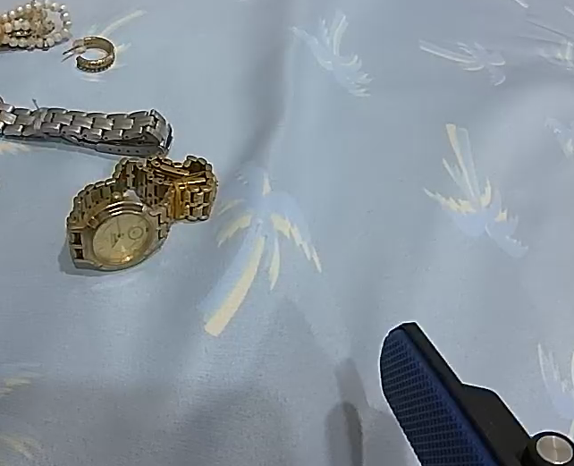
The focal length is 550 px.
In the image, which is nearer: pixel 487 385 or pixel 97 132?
pixel 487 385

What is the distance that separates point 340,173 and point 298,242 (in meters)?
0.034

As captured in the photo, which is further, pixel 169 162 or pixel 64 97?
pixel 64 97

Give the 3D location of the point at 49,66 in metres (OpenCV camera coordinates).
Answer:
(-0.092, -0.066, 0.197)

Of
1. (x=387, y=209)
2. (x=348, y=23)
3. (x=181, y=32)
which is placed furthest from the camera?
(x=348, y=23)

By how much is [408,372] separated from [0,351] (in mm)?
97

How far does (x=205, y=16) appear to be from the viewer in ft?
0.773

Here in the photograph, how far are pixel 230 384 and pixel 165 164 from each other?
2.73 inches

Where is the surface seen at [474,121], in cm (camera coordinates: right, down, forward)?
(8.1, -4.5, 22.3)

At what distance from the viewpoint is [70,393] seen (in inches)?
4.84

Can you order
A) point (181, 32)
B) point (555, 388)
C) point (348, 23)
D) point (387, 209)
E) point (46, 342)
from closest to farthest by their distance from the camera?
point (46, 342) < point (555, 388) < point (387, 209) < point (181, 32) < point (348, 23)

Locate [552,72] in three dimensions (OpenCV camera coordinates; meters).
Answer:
(0.150, -0.082, 0.271)

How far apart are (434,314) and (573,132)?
140 mm

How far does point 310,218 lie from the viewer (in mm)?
171

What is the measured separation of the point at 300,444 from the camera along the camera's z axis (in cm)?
12.9

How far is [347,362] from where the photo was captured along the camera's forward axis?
5.71 inches

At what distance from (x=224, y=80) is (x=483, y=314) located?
4.97 inches

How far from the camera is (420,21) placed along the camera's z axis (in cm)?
27.0

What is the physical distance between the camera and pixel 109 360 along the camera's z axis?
13.1cm

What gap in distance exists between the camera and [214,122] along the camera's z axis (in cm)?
19.1

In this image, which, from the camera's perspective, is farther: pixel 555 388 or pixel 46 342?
pixel 555 388

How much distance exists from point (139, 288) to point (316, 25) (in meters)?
0.153

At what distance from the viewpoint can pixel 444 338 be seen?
155mm
